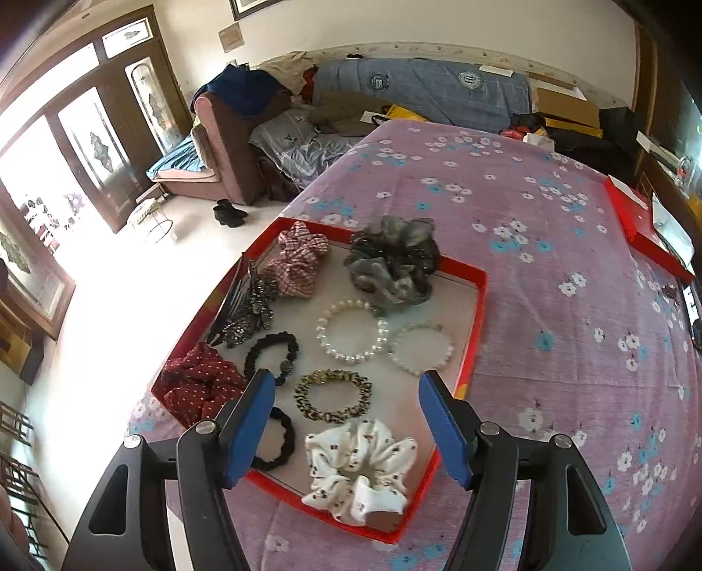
**Work out which of point <163, 189> and point <223, 391> is closer to the camera.**
Point <223, 391> is closest.

**Work out which of point <297, 351> and point <499, 111> is closer to the camera.**
Point <297, 351> is closest.

**Work out which of point <150, 319> and point <232, 213> is closer to the camera.**
Point <150, 319> is closest.

